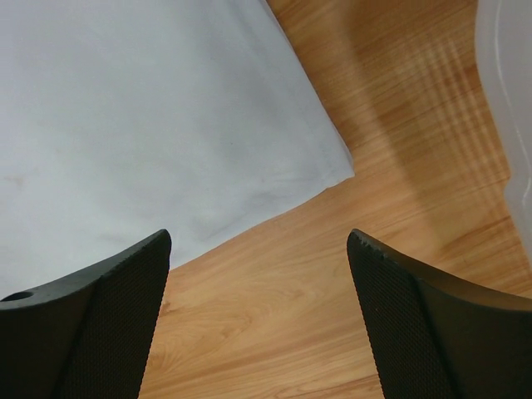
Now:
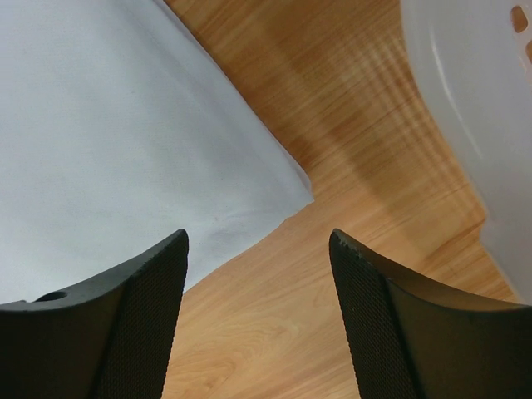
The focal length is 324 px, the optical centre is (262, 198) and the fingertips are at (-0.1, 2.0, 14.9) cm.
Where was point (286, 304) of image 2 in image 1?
[308, 270]
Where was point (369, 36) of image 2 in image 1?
[428, 36]
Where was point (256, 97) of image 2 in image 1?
[317, 78]
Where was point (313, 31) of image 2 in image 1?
[380, 25]
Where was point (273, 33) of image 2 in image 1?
[345, 23]
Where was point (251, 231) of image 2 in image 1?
[292, 196]
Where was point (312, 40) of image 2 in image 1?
[378, 33]
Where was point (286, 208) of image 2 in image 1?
[328, 179]
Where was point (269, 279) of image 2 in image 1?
[298, 245]
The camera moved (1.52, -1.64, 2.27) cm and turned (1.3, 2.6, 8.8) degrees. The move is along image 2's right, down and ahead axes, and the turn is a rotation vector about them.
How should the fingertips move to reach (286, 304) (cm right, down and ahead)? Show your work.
Same point in image 1: (308, 270)
Lens distortion: small
Corrected for the turn = (308, 270) rotated by (-1.3, -2.6, -8.8) degrees = (304, 270)
Disparity in y = 270 - 304 = -34 px
Pixels from centre = 270 - 198 = 72 px
Depth = (focal length × move down - pixels from centre × move ahead) / disparity = (324 × (-1.64) - 72 × 2.27) / (-34) = (-531.36 - 163.44) / (-34) = -694.8 / (-34) = 20.4 cm
Right of the camera = (x - centre x) × depth / focal length = (286 - 262) × 20.4 / 324 = 1.5 cm
Down from the camera = (y - centre y) × depth / focal length = (304 - 198) × 20.4 / 324 = 6.7 cm
Offset = (right, down, depth) - fingertips = (1.5, 6.7, 20.4) - (-0.1, 2.0, 14.9) = (1.6, 4.7, 5.5) cm
Between the fingers? no
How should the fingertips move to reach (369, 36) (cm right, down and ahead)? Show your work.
Same point in image 1: (428, 36)
Lens distortion: small, but there's too little parallax to triangulate reliably
Estimated depth ≈ 13.9 cm
Right of the camera = (x - centre x) × depth / focal length = (369 - 262) × 13.9 / 324 = 4.6 cm
Down from the camera = (y - centre y) × depth / focal length = (36 - 198) × 13.9 / 324 = -7.0 cm
Offset = (right, down, depth) - fingertips = (4.6, -7.0, 13.9) - (-0.1, 2.0, 14.9) = (4.7, -9.0, -1.0) cm
Between the fingers? no
